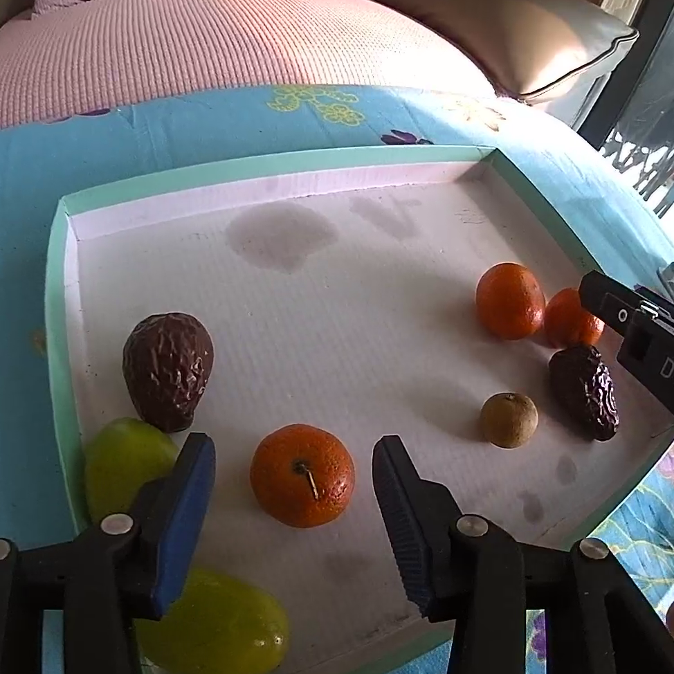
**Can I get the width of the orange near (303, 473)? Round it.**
approximately 0.03 m

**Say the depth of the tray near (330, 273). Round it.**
approximately 0.21 m

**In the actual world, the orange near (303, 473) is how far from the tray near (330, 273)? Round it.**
approximately 0.11 m

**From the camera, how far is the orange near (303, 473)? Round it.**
approximately 0.13 m

